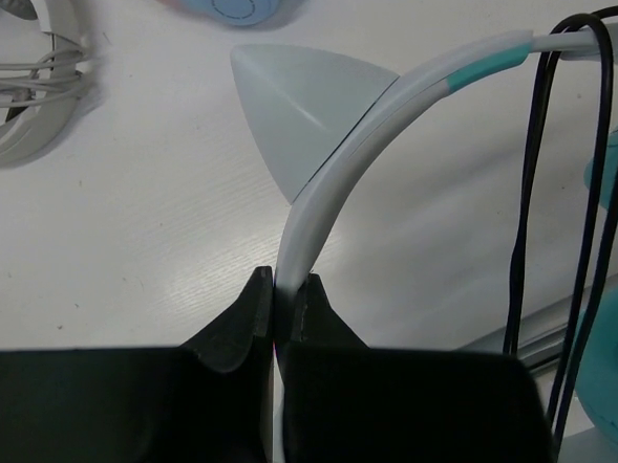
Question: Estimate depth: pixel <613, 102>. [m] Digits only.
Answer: 0.318

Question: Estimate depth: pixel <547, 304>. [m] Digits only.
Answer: 0.321

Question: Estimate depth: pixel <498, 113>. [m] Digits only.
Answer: 0.330

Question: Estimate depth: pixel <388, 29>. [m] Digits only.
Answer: 0.342

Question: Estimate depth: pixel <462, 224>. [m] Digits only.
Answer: 0.330

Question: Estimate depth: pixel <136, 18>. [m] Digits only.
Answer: 0.368

